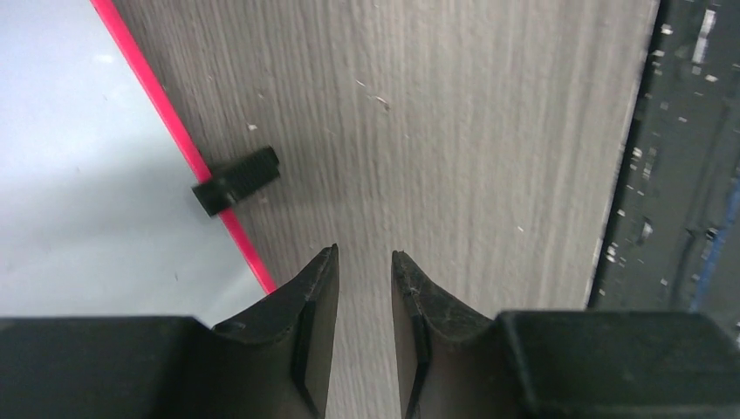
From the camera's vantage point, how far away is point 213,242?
0.147 m

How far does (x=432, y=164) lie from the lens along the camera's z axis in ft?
0.581

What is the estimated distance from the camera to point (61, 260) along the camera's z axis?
10.9 centimetres

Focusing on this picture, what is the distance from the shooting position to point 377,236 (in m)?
0.192

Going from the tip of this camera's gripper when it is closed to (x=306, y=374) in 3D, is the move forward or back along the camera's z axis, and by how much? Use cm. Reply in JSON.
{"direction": "back", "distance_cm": 7.5}

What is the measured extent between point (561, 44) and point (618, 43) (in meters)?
0.025

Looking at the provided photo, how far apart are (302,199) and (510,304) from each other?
135 mm

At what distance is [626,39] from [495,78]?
58 millimetres

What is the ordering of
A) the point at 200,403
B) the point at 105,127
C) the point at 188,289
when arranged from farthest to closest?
the point at 188,289, the point at 105,127, the point at 200,403

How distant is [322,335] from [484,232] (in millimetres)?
124

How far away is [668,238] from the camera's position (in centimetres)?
20.7

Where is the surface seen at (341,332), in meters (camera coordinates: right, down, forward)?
(-0.016, 0.069, 0.218)

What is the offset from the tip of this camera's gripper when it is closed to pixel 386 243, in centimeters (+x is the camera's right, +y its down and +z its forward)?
(1.1, -0.2, 4.5)

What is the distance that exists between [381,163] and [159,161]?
0.297ft

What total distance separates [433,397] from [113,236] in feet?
0.365

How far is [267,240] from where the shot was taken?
0.187m

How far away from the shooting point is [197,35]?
145 millimetres

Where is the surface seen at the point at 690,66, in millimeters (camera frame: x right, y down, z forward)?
(143, -65, 166)

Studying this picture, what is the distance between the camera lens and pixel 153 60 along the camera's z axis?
0.147m

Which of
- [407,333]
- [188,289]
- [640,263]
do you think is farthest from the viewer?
[640,263]

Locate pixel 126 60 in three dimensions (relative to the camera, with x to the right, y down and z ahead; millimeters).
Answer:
(-78, -49, 120)

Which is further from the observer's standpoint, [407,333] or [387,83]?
[387,83]

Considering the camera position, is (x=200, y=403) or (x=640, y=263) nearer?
(x=200, y=403)

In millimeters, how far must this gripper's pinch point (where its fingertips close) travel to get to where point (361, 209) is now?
40

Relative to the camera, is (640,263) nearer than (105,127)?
No

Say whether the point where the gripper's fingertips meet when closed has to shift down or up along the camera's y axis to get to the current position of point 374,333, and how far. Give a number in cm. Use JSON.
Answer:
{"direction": "down", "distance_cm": 5.3}

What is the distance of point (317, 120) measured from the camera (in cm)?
16.4
